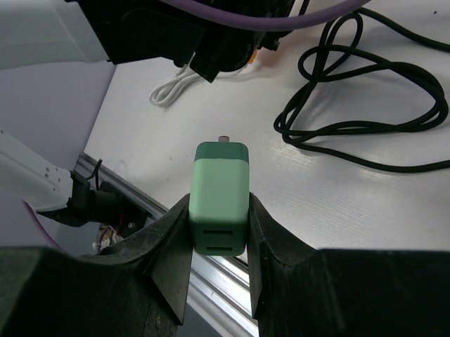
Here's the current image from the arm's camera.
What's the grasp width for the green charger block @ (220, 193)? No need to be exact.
Approximately 26 millimetres.
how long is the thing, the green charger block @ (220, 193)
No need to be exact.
around 55 millimetres
